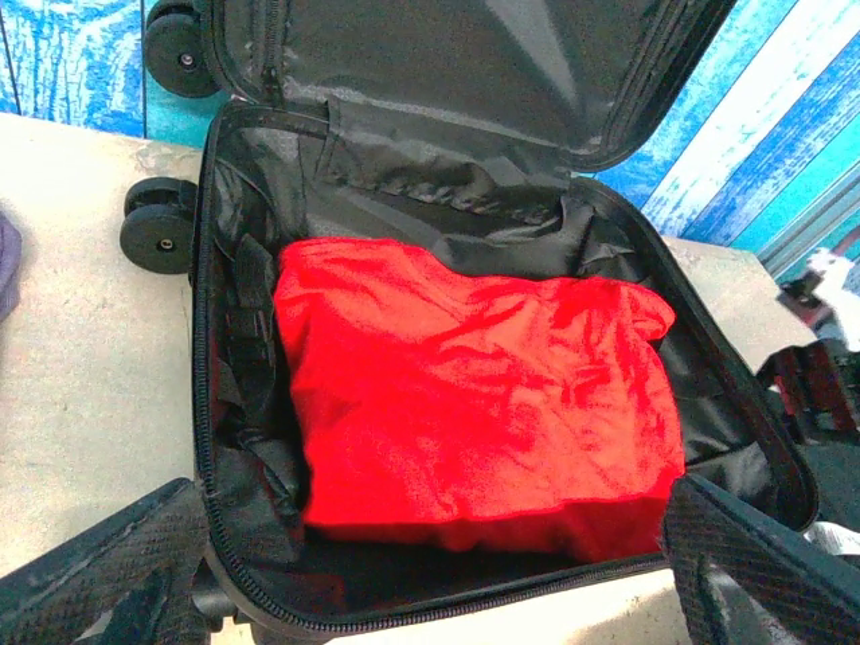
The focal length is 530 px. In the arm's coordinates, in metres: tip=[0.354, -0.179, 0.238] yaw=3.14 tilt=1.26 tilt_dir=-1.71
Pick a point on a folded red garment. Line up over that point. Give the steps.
Folded red garment: pixel (470, 390)
Spot straight below the gripper: (315, 641)
Gap right in the image: about 0.088 m
Gap up in the image: about 0.159 m
Image right, in the arm's axes = (cos(yaw), sin(yaw)) = (cos(3.14), sin(3.14)) = (-1.000, 0.002)
Image up, in the arm's axes = (-sin(yaw), cos(yaw)) = (-0.002, -1.000)
Move = gap right * image right + gap up * image up = 0.088 * (-1.000, 0.002) + 0.159 * (-0.002, -1.000) = (-0.088, -0.159) m
New position = tip + move = (0.354, -0.179) + (-0.088, -0.159) = (0.266, -0.338) m
Distance to move = sqrt((-0.088)^2 + (-0.159)^2) = 0.182 m
Lined up already (within 0.02 m)? 0.182 >= 0.02, so no
